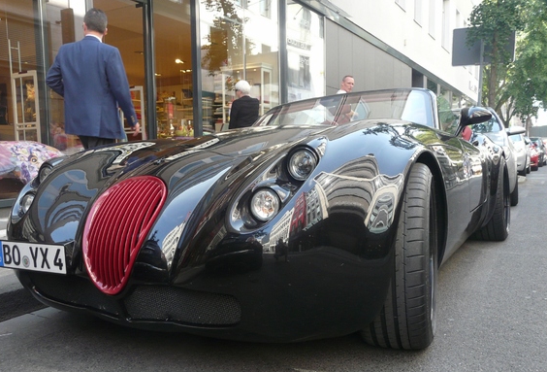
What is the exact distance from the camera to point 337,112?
10.9 feet

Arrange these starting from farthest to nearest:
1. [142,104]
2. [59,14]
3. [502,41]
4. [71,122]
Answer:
[502,41] → [142,104] → [59,14] → [71,122]

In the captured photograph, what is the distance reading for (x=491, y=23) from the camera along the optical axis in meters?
10.8

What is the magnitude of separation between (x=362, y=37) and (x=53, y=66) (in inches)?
478

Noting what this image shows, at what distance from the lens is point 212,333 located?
1.70 m

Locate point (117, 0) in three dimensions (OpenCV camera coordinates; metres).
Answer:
(-2.47, -2.94, 7.83)

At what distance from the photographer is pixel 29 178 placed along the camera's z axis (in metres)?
6.04

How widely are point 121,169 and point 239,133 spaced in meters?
0.67

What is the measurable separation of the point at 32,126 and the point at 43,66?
0.78 meters

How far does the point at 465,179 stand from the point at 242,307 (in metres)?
1.69

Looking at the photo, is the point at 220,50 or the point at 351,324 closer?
the point at 351,324

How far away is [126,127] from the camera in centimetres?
1003

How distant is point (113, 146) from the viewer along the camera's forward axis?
2.70 meters

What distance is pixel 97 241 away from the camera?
6.00ft

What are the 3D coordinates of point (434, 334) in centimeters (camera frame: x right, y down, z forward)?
(68, 63, 210)

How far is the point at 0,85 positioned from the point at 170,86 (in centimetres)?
444

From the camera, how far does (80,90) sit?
3767mm

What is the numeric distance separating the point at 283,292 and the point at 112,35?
960cm

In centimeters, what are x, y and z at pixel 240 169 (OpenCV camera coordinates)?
(-13, -6, 186)

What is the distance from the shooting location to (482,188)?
3.34m

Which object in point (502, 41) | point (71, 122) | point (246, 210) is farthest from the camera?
point (502, 41)

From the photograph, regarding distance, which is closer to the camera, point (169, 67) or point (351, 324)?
point (351, 324)

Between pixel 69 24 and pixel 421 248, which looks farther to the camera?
pixel 69 24
